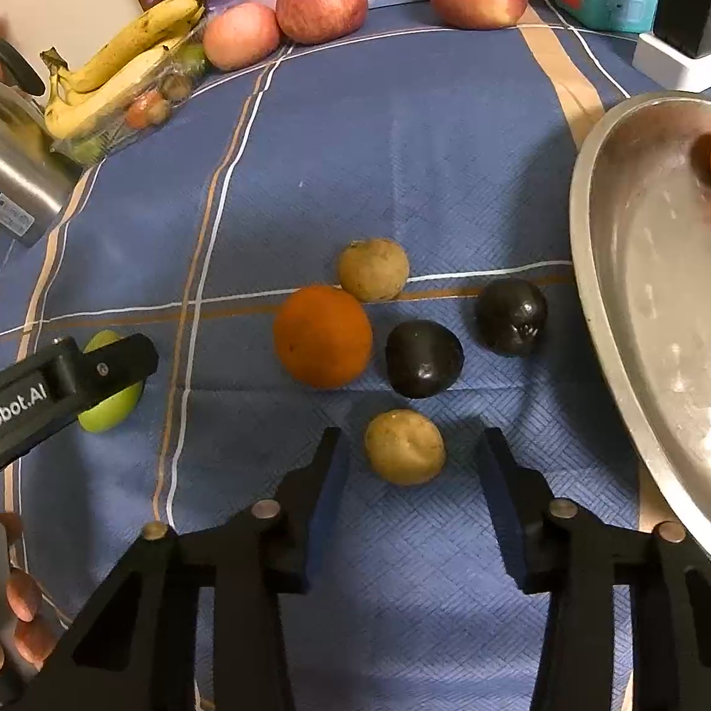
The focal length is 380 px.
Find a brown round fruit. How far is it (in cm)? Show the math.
Pixel: (405, 450)
Edges: (394, 409), (415, 484)
Size in pixels = √((415 - 394)² + (484 - 409)²) = 78 px
Real size ≈ 2.5 cm
Depth = focal length × real size / size in pixels = 380 × 2.5 / 78 = 12.2 cm
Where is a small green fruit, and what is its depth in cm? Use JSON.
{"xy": [107, 413], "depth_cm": 13.7}
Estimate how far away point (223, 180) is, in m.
0.195
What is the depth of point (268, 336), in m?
0.155
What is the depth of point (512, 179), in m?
0.158
